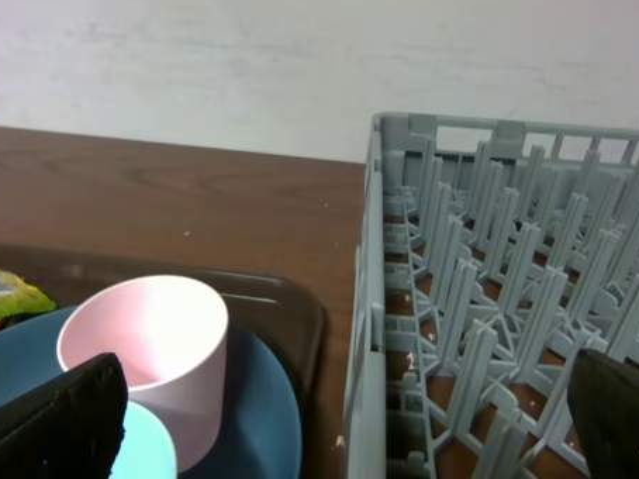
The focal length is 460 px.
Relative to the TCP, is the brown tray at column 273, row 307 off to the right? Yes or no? No.
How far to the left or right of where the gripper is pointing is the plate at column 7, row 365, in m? Left 0.183m.
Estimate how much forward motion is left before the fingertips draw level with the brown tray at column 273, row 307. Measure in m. Roughly 0.226m.
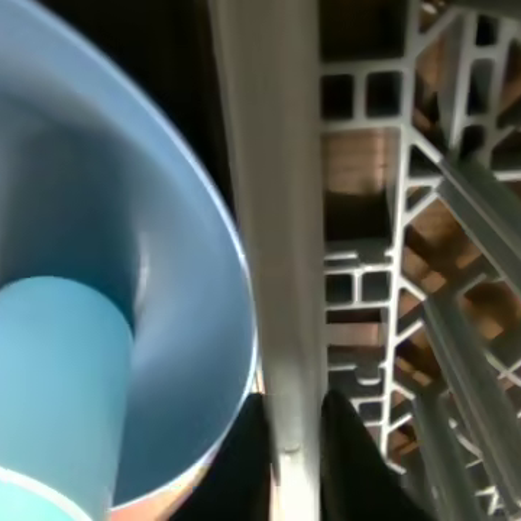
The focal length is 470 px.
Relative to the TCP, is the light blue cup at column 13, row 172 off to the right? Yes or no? No.
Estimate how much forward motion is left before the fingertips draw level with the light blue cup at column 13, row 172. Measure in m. Roughly 0.080m.
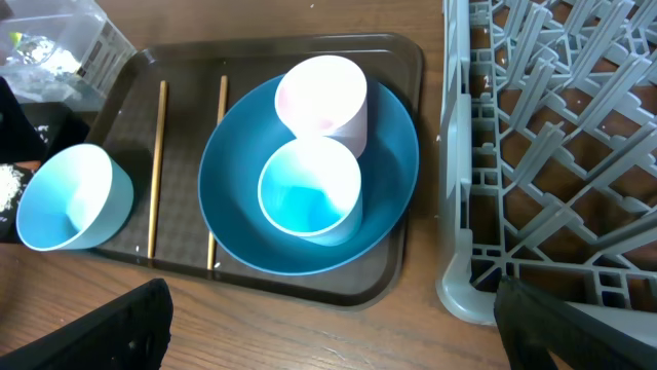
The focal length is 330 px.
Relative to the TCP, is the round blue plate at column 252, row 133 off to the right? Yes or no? No.
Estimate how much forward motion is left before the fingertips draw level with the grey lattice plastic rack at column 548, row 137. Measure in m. Roughly 0.155m.
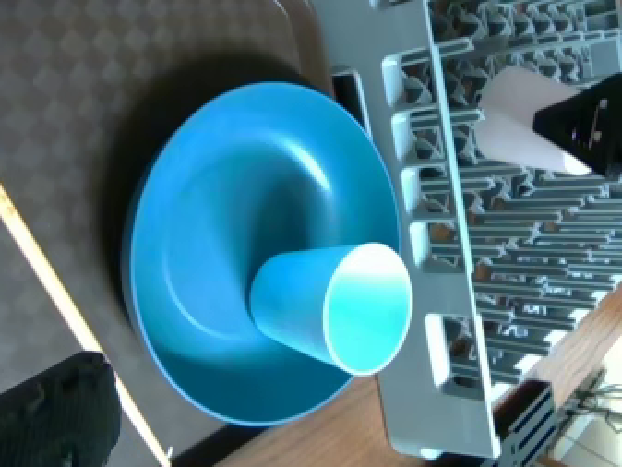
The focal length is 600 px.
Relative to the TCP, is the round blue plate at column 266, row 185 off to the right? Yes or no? No.
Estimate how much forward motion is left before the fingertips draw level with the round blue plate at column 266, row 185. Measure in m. Roughly 0.286m.
